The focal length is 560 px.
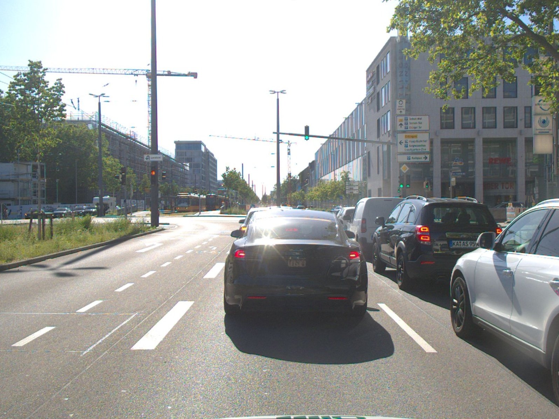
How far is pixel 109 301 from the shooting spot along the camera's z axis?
8.94 metres

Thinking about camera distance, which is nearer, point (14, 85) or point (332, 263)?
point (332, 263)

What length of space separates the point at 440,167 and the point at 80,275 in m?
61.8

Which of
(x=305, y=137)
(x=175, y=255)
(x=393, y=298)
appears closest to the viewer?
(x=393, y=298)

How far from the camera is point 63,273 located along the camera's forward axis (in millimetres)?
12254

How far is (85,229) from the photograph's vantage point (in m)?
23.5

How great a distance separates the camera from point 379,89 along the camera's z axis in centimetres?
7641

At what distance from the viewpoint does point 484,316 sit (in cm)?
621

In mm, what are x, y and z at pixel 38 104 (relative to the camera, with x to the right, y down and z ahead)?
(-8117, -3384, 19145)

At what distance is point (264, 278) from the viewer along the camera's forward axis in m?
7.05

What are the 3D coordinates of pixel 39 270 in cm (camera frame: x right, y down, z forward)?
(-542, 131, 1287)

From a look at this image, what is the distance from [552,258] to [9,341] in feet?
18.5

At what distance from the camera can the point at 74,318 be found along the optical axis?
25.1ft

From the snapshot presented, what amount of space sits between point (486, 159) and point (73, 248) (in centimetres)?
6380

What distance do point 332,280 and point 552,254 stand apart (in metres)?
2.71

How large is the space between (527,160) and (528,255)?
239 ft

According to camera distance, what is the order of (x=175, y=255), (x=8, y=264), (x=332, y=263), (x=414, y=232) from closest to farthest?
(x=332, y=263) < (x=414, y=232) < (x=8, y=264) < (x=175, y=255)

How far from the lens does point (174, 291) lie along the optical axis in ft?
33.3

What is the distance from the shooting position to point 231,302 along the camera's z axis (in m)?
7.64

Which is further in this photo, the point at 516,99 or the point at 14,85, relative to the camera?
the point at 516,99

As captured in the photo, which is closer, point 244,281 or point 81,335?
point 81,335

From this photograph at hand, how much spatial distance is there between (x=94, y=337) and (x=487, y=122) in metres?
69.0

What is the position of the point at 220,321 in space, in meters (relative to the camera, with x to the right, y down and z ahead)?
(-0.77, 1.41, 7.44)
